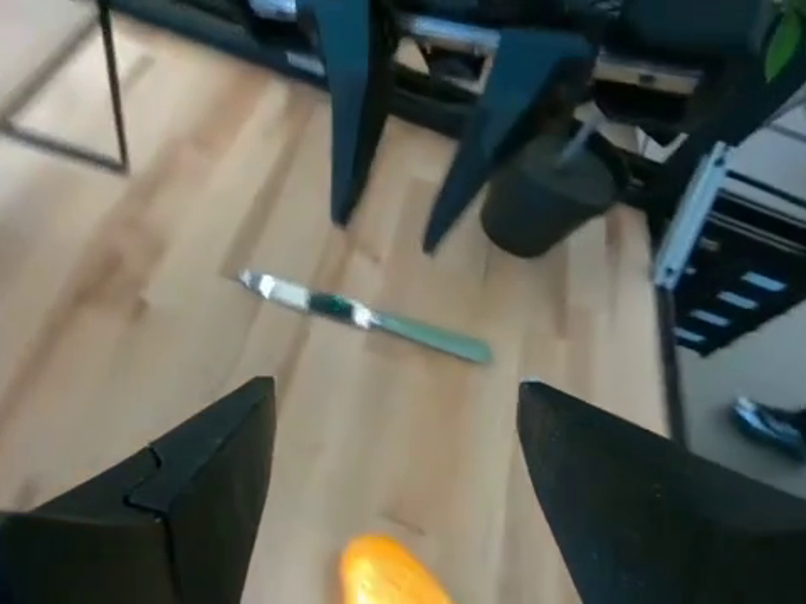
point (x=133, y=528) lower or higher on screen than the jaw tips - lower
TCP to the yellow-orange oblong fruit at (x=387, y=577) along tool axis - 135 mm
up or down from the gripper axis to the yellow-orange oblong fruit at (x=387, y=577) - down
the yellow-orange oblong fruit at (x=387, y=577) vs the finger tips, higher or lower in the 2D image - lower
